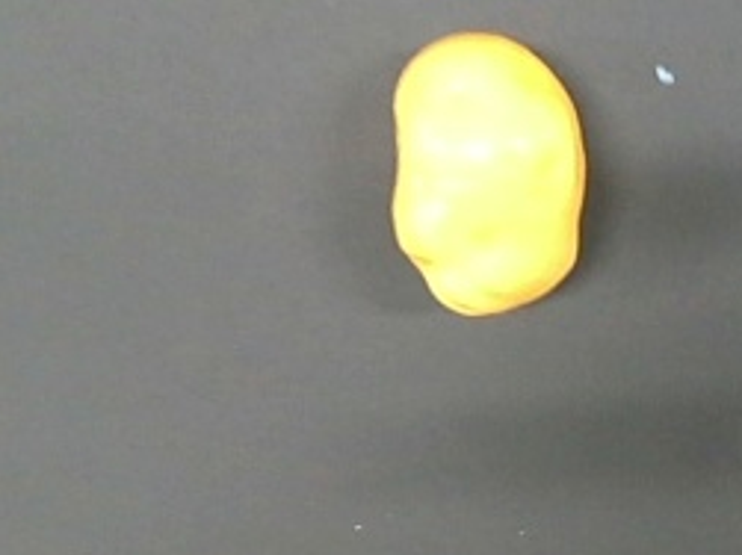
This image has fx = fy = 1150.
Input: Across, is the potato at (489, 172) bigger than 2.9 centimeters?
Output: Yes
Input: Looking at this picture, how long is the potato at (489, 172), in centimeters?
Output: Approximately 9 centimeters
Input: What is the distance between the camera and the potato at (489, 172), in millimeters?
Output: Approximately 365 millimeters
